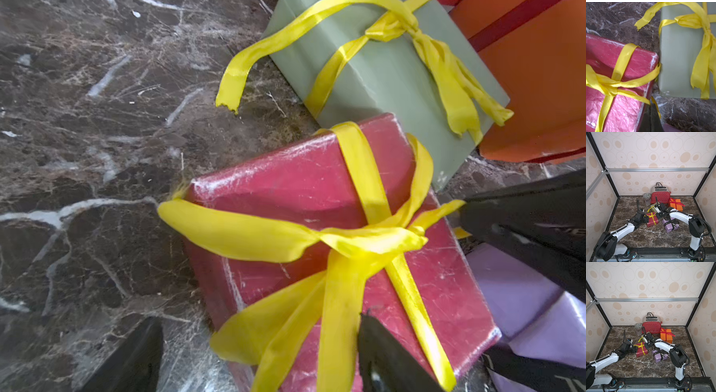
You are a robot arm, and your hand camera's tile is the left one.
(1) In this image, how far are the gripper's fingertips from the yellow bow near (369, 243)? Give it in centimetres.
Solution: 5.4
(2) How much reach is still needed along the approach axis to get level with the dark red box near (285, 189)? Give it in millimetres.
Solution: 48
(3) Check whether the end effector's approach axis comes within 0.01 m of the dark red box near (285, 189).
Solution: no
